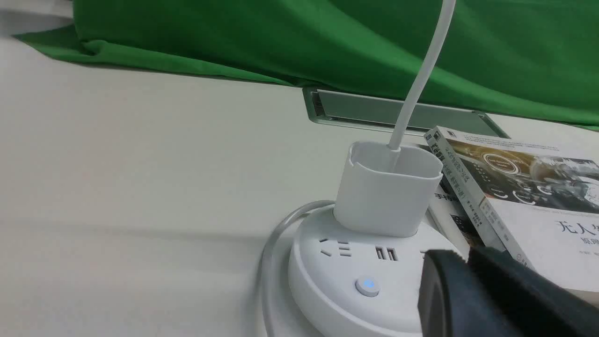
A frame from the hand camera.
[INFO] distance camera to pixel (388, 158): 32 cm
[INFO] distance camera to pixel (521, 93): 68 cm
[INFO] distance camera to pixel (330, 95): 61 cm
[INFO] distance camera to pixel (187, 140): 45 cm
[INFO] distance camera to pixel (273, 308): 29 cm
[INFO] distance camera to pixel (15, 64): 53 cm
